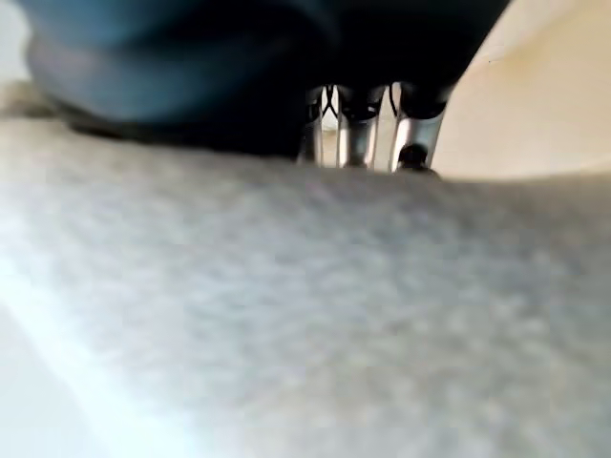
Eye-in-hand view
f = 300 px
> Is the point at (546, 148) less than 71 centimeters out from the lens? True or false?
True
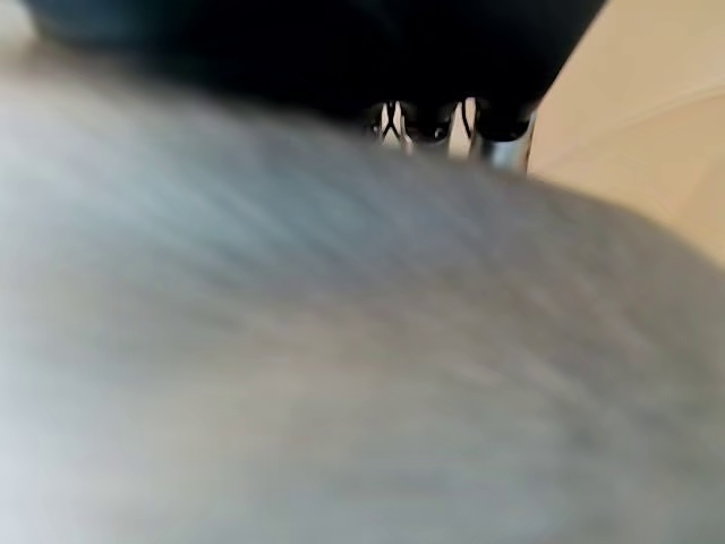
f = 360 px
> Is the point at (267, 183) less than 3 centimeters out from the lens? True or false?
False
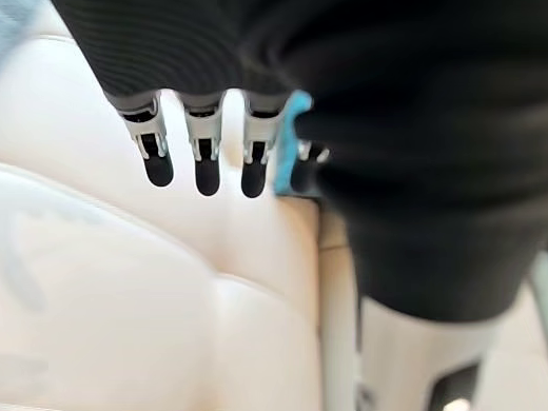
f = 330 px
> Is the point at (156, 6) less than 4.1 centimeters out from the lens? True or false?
False
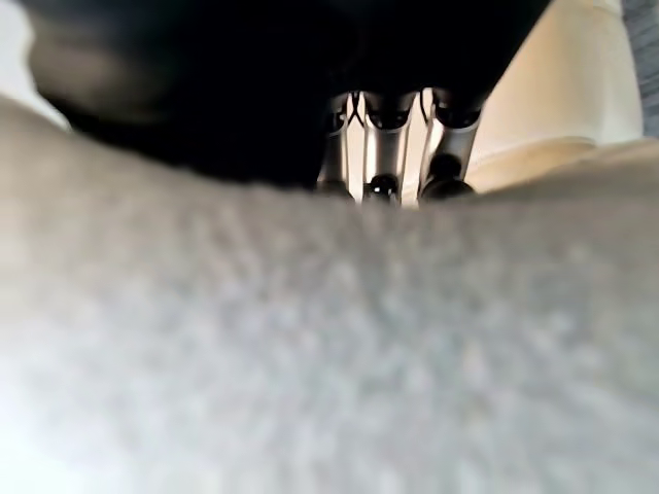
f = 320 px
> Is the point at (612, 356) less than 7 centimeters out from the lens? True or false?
True
